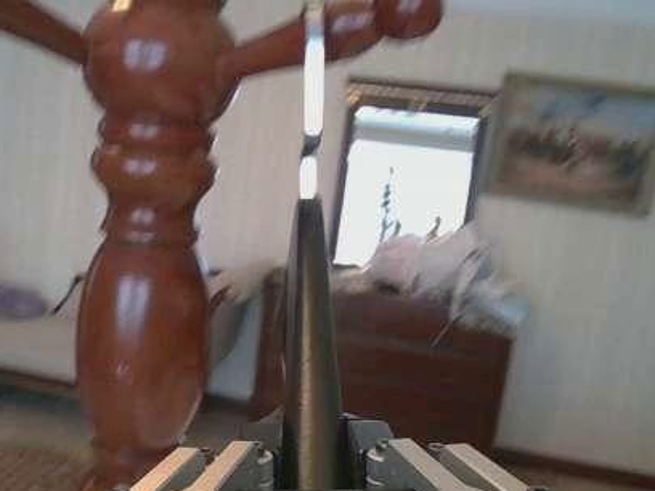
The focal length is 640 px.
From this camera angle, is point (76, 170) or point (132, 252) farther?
point (76, 170)

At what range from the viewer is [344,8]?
12.14 inches

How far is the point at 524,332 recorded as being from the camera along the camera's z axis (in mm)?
3341

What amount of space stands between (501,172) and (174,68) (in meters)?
3.14

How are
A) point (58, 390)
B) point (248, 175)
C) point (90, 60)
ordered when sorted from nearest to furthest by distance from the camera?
point (90, 60) < point (58, 390) < point (248, 175)

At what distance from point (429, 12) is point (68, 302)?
3594mm

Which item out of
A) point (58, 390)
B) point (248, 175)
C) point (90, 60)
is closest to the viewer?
point (90, 60)

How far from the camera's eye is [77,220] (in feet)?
11.70

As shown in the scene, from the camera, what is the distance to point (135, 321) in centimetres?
35.0

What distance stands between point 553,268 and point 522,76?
3.200 feet

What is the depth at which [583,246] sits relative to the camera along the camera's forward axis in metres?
3.29

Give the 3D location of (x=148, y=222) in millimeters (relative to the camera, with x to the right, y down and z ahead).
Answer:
(-101, -13, 353)

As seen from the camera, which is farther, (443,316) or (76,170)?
(76,170)

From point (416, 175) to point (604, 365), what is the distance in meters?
1.37

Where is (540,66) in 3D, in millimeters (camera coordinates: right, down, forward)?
(1040, -876, 3263)

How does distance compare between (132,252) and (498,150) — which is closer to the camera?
(132,252)

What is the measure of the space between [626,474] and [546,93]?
199.3 centimetres

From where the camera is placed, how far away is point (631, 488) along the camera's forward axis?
331.1cm

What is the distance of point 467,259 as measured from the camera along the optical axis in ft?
9.58

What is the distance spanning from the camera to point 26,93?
139.94 inches

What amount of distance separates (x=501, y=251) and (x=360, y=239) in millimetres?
725

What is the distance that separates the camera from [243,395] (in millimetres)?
3510

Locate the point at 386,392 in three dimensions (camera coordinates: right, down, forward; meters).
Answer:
(0.274, 0.692, 2.963)
